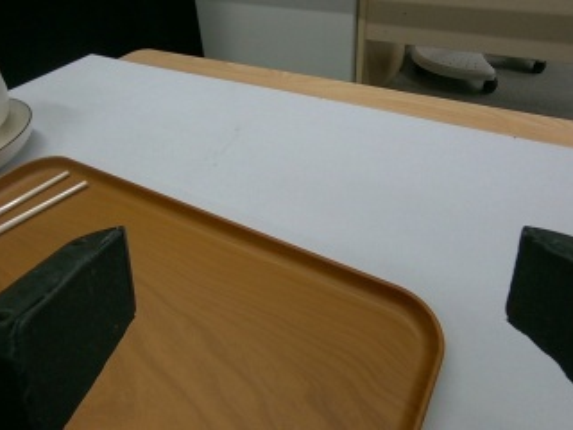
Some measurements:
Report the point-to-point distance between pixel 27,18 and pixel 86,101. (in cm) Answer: 81.0
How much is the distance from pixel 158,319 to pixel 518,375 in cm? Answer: 19.8
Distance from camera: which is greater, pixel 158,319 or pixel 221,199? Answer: pixel 221,199
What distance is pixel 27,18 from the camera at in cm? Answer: 103.1
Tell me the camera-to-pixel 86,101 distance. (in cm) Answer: 47.7
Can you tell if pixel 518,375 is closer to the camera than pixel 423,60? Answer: Yes.
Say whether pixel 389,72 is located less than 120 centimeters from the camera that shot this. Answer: No.
